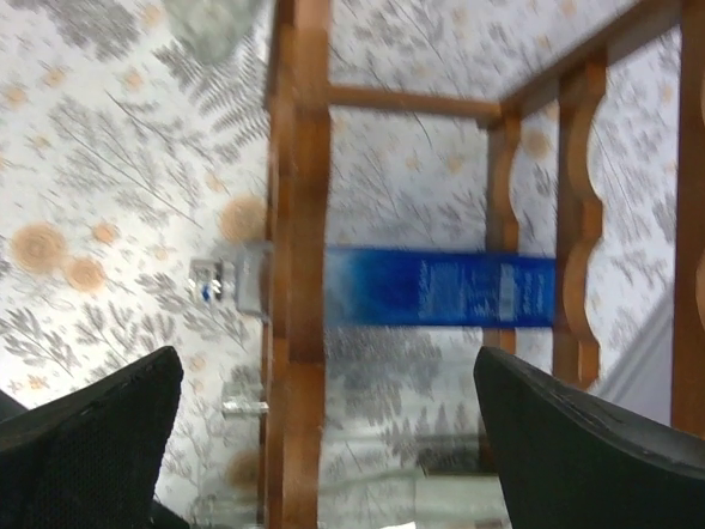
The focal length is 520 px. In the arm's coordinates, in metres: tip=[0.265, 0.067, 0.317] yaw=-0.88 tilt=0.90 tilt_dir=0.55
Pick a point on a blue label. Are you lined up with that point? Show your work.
Blue label: at (389, 286)
Going straight down, the gripper lands at: (305, 340)
Error right in the image ≈ 0.081 m
Error up in the image ≈ 0.026 m
Image right, in the arm's axes = (cos(yaw), sin(yaw)) = (cos(-0.88), sin(-0.88)) = (0.637, -0.771)
Image up, in the arm's axes = (-sin(yaw), cos(yaw)) = (0.771, 0.637)
Move = error right * image right + error up * image up = 0.081 * (0.637, -0.771) + 0.026 * (0.771, 0.637) = (0.072, -0.046) m
Goal = tip + move = (0.265, 0.067) + (0.072, -0.046) = (0.337, 0.021) m
Distance to move = sqrt(0.072^2 + (-0.046)^2) = 0.085 m
Lined up (within 0.02 m)? 0.085 >= 0.02, so no
